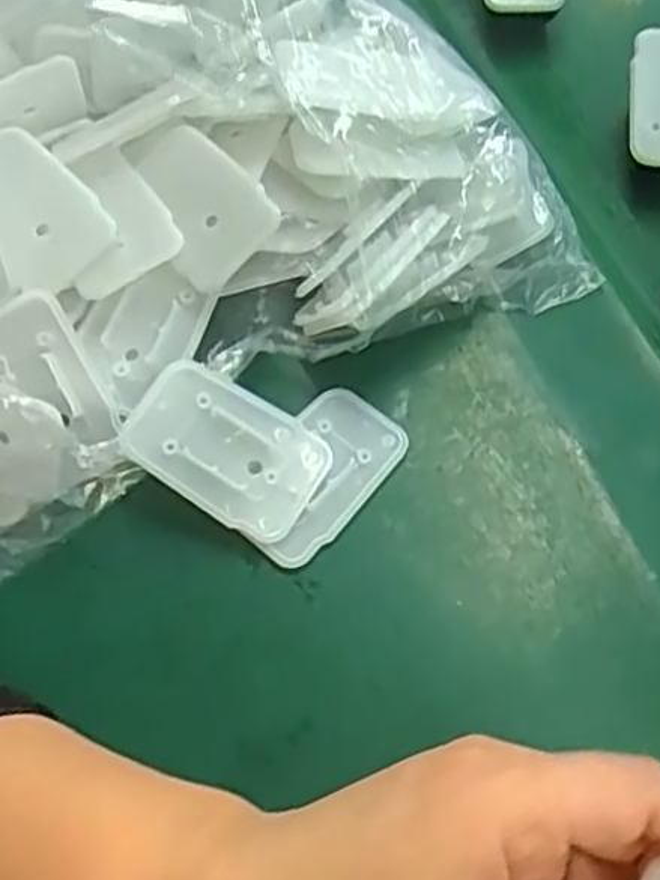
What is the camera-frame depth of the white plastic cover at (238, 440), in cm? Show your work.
Opposite edges: (145, 395), (308, 503)
Real size parallel to the image plane ≈ 7.1 cm
Size in pixels = √((308 − 145)² + (503 − 395)²) = 196 px
Focal length ≈ 880 px
Depth = focal length × real size ÷ size in pixels = 880 × 7.1 ÷ 196 = 31.9 cm
